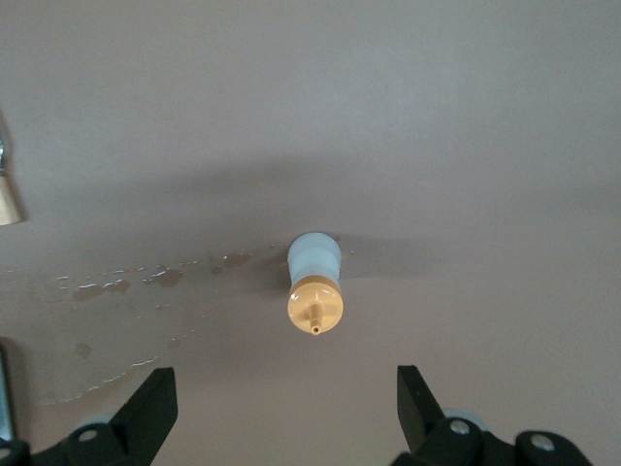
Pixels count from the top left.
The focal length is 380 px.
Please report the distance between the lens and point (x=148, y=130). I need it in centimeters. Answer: approx. 47.1 cm
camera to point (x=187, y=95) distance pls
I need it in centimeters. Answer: approx. 46.0 cm
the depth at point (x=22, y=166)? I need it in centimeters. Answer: approx. 48.1 cm
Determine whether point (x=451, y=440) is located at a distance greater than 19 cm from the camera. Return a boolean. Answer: false
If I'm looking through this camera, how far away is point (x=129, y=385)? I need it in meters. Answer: approx. 0.563 m
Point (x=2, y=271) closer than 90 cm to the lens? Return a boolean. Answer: true
